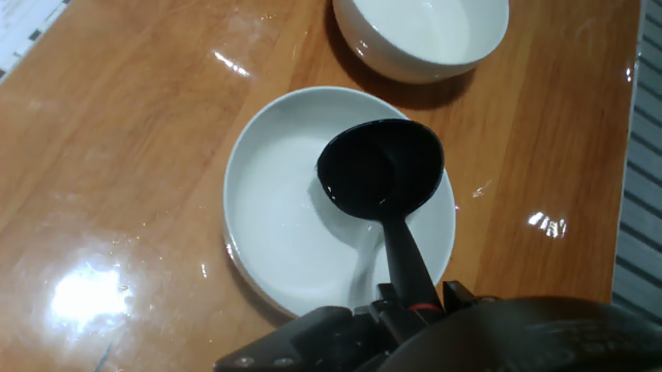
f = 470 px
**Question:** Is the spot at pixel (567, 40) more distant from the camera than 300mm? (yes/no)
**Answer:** Yes

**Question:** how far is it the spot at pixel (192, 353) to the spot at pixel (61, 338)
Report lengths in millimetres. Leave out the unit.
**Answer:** 89

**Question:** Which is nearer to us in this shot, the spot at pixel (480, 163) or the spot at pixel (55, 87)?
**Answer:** spot at pixel (55, 87)

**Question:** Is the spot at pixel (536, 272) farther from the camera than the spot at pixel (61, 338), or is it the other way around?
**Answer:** spot at pixel (536, 272)

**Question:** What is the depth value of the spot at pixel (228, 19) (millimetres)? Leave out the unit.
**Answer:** 452

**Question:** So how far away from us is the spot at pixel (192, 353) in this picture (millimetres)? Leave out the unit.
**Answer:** 350

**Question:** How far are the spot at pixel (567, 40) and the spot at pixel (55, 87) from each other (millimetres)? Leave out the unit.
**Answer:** 594

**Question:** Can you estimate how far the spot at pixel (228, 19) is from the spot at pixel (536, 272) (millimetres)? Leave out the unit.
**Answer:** 401

